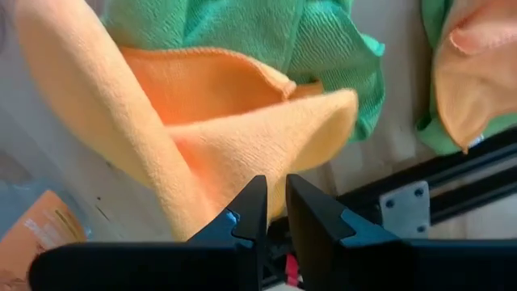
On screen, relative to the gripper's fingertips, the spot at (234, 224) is lower.
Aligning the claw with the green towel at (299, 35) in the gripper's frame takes 1.5 centimeters to the right and 6.2 centimeters up.
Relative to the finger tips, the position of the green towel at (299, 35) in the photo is higher.
